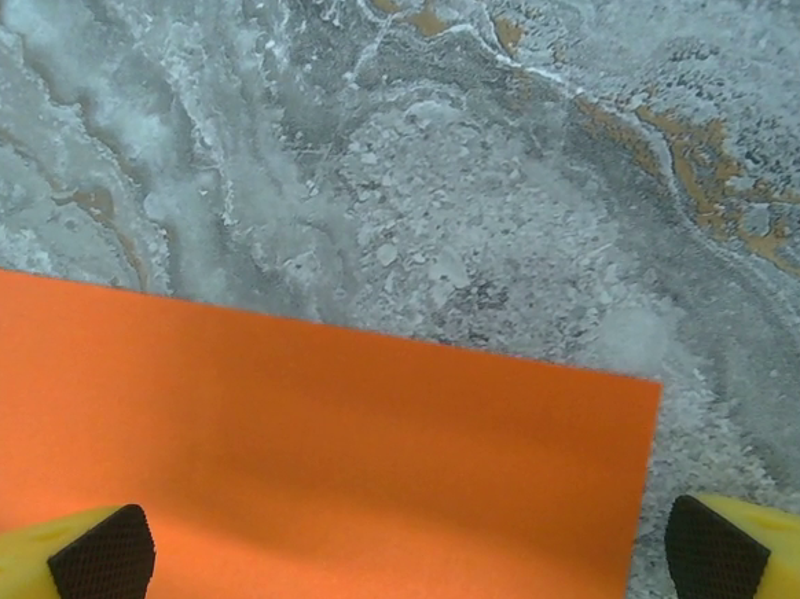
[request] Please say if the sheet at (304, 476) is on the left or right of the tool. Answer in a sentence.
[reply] Relative to the end effector, the sheet at (304, 476) falls on the left.
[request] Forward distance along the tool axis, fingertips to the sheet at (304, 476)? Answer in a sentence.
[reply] The forward offset of the sheet at (304, 476) from the gripper's fingertips along the approach axis is 1.5 cm.
